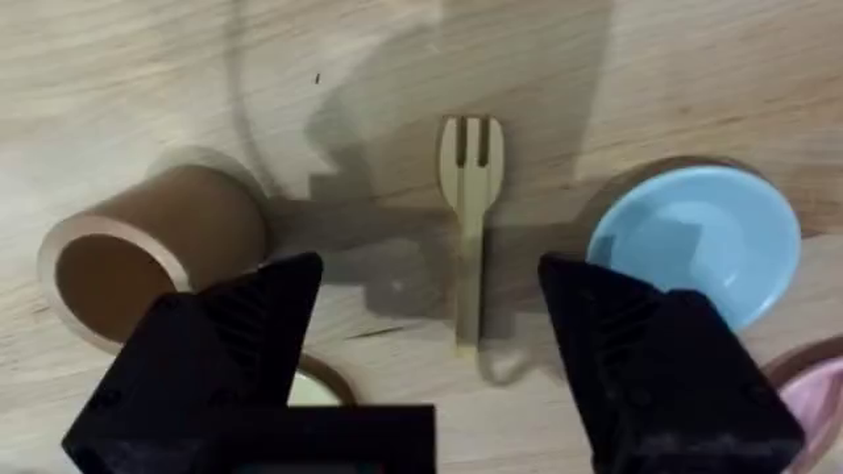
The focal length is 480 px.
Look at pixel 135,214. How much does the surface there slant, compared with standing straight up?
7°
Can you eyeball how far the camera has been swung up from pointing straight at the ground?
25°
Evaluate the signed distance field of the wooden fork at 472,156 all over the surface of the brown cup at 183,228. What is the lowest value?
77 millimeters
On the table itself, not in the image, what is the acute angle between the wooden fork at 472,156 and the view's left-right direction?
87°
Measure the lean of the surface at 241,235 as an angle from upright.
2°
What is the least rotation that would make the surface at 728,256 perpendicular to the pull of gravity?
6°
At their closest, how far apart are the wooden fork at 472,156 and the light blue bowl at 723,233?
38 millimeters
